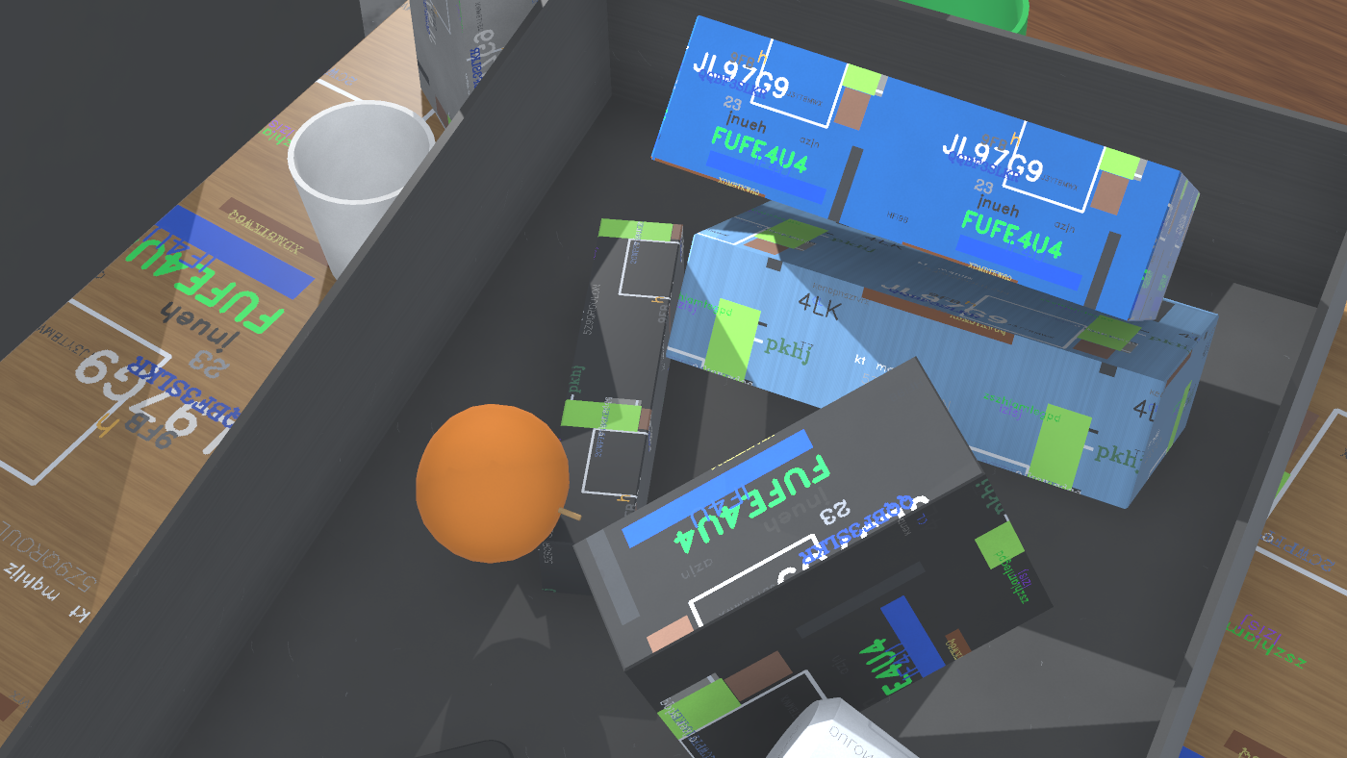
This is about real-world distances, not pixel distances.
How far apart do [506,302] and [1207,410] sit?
0.344 m

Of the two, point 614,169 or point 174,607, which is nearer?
point 174,607

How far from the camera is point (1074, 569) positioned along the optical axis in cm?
112.5

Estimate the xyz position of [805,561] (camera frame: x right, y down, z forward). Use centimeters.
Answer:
(5.0, 6.9, 93.9)

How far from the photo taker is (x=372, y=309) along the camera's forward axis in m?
1.124

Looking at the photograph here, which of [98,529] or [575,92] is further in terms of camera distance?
[575,92]

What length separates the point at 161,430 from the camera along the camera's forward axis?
119.1 cm

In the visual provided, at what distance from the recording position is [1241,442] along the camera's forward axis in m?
1.170

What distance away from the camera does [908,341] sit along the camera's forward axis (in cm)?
105.5

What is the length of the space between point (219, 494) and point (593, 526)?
0.166 metres

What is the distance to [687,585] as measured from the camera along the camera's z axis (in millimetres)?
954

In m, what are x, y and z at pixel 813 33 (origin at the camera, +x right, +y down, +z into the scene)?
(0.069, -0.171, 1.233)

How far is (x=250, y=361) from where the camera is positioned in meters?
1.218

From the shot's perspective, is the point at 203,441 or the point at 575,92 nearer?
the point at 203,441

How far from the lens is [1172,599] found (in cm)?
111.4

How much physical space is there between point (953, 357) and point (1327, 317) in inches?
6.74

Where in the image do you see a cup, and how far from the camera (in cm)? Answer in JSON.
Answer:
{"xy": [355, 169], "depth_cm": 124.9}

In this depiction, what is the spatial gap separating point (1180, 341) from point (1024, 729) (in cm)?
18.3
